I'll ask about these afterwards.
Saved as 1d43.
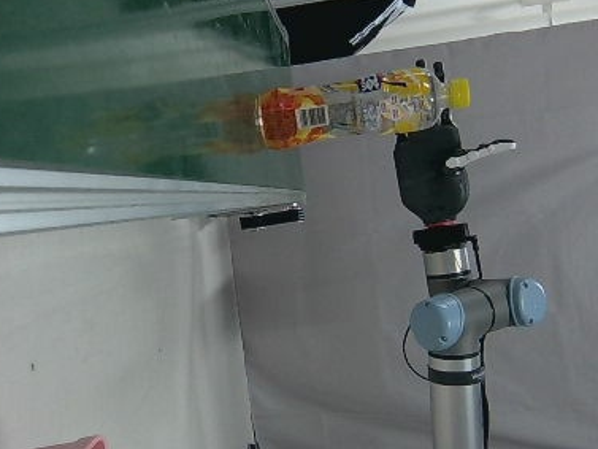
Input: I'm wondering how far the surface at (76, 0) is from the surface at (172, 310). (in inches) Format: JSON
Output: {"answer_in": 33}
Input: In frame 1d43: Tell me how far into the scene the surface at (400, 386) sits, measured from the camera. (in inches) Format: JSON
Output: {"answer_in": 62}
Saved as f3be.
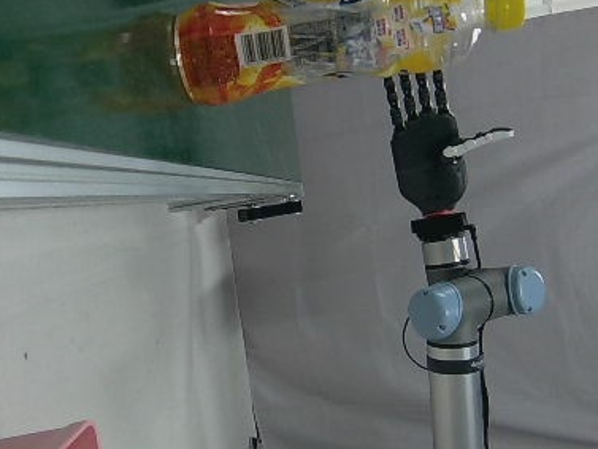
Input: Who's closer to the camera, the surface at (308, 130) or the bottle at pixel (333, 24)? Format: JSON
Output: {"answer": "bottle at pixel (333, 24)"}
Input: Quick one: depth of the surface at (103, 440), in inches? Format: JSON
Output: {"answer_in": 30}
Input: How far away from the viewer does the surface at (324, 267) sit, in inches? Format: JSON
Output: {"answer_in": 62}
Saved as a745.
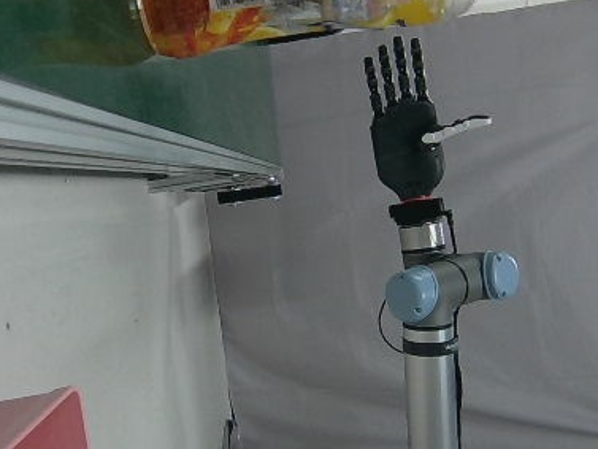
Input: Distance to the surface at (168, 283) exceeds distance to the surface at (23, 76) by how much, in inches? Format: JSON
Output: {"answer_in": 38}
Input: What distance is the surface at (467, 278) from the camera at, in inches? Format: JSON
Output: {"answer_in": 44}
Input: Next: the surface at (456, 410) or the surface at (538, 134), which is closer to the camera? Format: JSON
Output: {"answer": "surface at (456, 410)"}
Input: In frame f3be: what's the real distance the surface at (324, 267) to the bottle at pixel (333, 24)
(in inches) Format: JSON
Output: {"answer_in": 43}
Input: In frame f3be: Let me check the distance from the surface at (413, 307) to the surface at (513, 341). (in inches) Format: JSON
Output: {"answer_in": 22}
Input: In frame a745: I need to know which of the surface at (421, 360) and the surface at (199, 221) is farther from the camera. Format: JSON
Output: {"answer": "surface at (199, 221)"}
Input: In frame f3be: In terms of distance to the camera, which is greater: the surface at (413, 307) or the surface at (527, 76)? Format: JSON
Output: {"answer": "surface at (527, 76)"}
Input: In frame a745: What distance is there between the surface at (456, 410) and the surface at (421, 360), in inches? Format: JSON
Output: {"answer_in": 4}
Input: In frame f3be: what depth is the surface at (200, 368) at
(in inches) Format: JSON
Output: {"answer_in": 47}
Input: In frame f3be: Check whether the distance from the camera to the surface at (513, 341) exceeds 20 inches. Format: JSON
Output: {"answer": true}
